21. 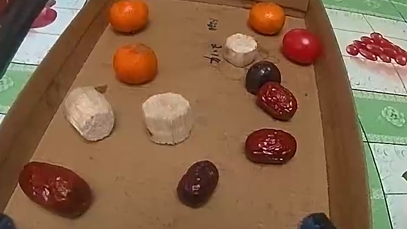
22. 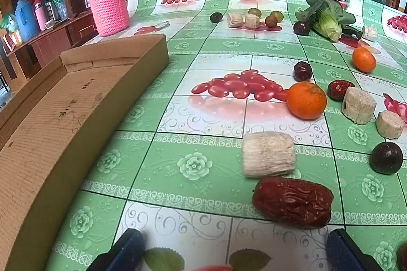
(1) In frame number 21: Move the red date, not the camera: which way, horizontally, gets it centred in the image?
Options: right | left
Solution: right
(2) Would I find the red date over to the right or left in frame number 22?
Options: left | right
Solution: right
